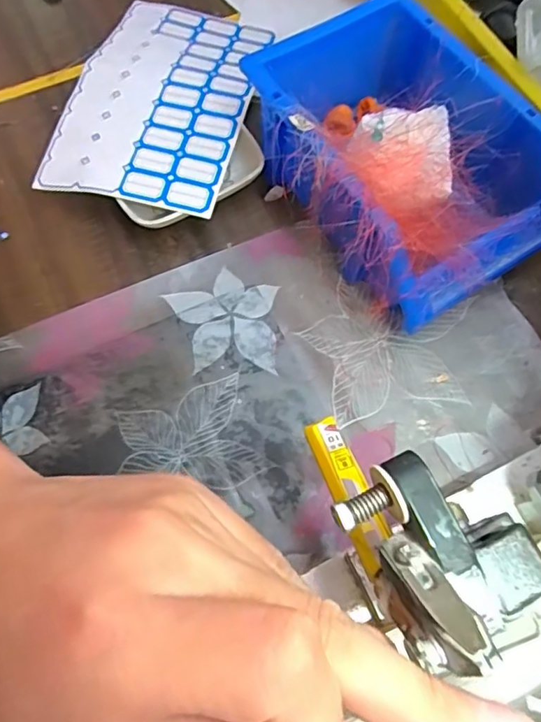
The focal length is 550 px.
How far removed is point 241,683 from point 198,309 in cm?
25.3

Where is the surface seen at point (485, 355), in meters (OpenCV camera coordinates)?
(0.130, -0.004, 0.330)

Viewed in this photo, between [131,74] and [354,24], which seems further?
[131,74]

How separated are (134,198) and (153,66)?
0.118 meters

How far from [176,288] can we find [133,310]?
30 mm

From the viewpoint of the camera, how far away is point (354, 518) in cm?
17.1

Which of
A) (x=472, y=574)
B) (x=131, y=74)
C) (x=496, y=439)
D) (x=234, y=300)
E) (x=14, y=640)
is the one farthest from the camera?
(x=131, y=74)

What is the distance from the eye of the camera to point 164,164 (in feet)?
1.146

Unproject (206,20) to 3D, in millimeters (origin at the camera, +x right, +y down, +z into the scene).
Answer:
(-50, -268, 420)

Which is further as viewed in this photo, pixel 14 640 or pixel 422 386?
pixel 422 386

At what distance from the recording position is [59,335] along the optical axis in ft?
1.085

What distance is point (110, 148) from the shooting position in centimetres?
35.5

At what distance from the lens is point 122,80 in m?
0.377

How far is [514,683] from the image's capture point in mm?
245

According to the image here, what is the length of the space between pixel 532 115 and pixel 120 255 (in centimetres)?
25.7

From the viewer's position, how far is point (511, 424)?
313 millimetres

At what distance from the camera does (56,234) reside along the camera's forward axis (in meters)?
0.360

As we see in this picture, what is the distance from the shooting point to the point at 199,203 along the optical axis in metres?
0.341

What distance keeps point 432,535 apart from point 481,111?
240 mm

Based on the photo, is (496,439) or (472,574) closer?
(472,574)

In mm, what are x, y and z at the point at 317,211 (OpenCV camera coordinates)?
(25, -81, 292)

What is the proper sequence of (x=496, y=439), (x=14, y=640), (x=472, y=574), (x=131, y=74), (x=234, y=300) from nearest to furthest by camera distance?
(x=14, y=640), (x=472, y=574), (x=496, y=439), (x=234, y=300), (x=131, y=74)

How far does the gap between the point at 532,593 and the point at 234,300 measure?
22.7 cm
